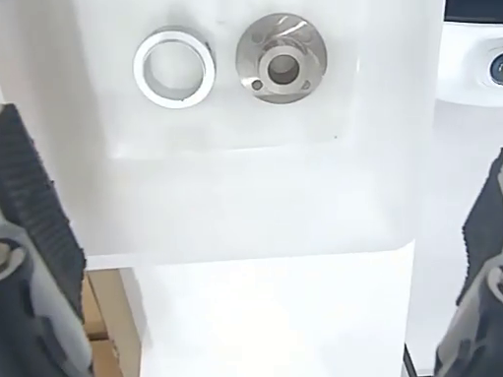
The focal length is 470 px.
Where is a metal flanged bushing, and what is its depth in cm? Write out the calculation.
Location: (280, 58)
Edges: (236, 58), (326, 58)
Span in pixels = 326 - 236 = 90 px
Physical span ~ 5.4 cm
Distance from the camera = focal length * physical span / span in pixels = 470 * 5.4 / 90 = 28.2 cm
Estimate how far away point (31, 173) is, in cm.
10.1
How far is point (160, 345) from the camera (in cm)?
40.4
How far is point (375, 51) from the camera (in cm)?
29.3
